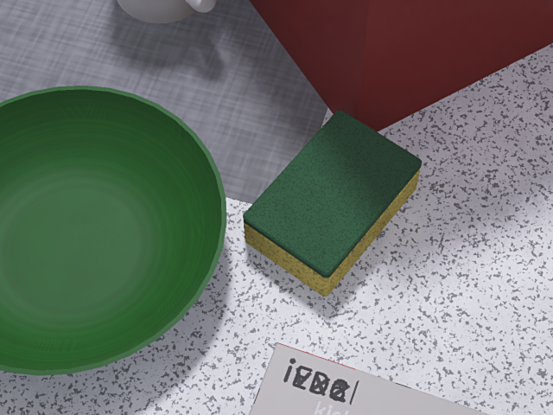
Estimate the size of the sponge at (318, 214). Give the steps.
Actual size ≈ 10.2 cm
Edge pixels: (278, 264), (383, 136)
Size in the image = √((383 − 278)² + (264 − 136)²) = 166 px
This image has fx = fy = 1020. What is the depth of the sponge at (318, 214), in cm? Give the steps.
Depth = focal length × actual size ÷ size in the image = 1020 × 10.2 ÷ 166 = 62.7 cm
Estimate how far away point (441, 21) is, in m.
0.600
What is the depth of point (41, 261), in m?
0.622
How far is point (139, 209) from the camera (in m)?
0.639
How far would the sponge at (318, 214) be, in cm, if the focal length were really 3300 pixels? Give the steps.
Depth = focal length × actual size ÷ size in the image = 3300 × 10.2 ÷ 166 = 202.8 cm
